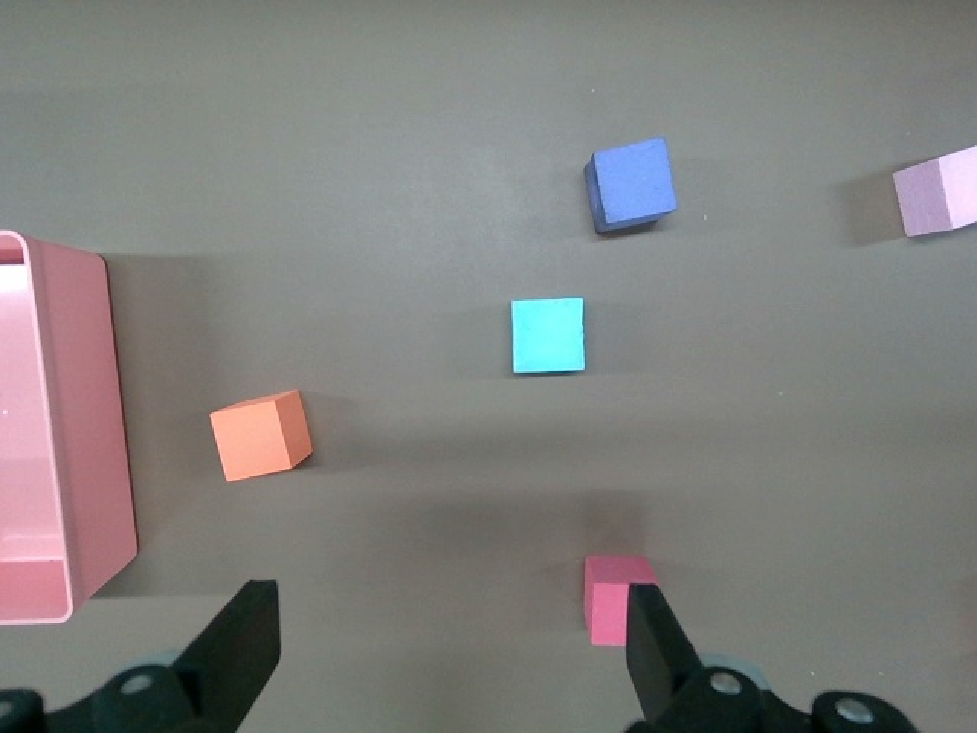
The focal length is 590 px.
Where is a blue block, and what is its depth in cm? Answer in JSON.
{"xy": [629, 176], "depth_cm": 47.7}
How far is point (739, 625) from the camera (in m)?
0.58
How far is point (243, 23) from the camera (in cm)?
53.0
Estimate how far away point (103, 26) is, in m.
0.53
